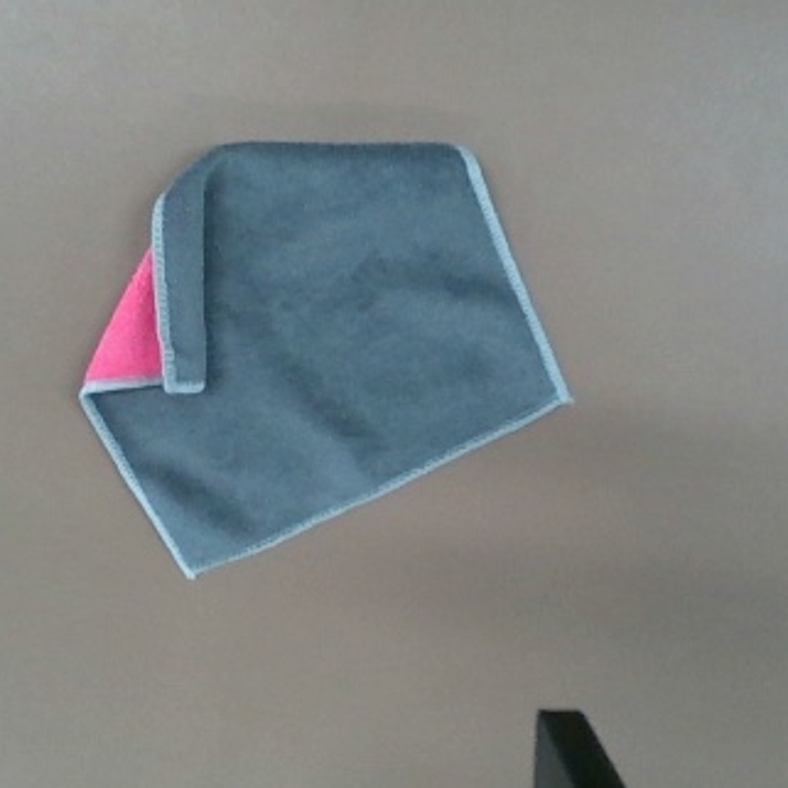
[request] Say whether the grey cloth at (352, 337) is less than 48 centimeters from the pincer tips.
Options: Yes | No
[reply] Yes
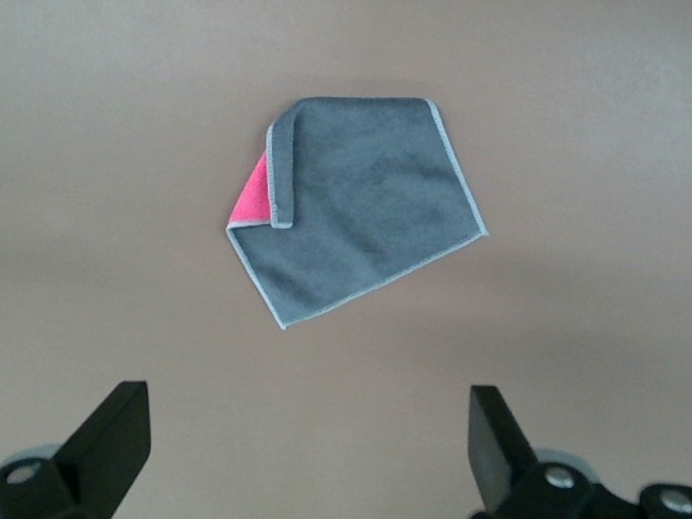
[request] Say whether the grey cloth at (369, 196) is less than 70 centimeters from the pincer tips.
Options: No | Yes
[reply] Yes
